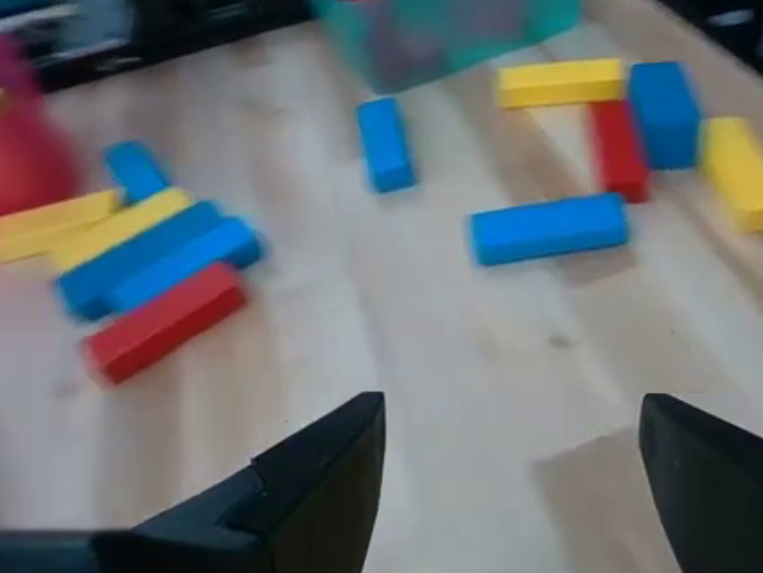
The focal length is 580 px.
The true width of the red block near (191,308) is 2.6 cm.
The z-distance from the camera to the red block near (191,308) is 27.6 cm.
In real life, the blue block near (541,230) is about 7.3 cm long.
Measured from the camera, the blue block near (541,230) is 28.0 cm away.
